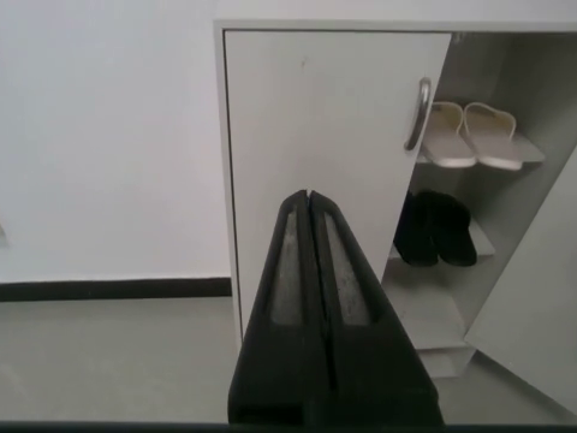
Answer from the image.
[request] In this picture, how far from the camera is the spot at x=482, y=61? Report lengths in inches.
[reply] Roughly 29.3 in from the viewpoint.
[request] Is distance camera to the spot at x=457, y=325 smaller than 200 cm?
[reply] yes
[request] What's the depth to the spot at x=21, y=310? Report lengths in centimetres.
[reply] Approximately 101.1 cm.
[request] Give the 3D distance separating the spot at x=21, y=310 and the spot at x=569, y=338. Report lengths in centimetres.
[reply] Roughly 124.6 cm in a straight line.
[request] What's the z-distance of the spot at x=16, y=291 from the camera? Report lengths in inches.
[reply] Close to 39.0 in.
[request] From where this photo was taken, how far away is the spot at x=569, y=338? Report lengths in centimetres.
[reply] It's about 70.4 cm away.
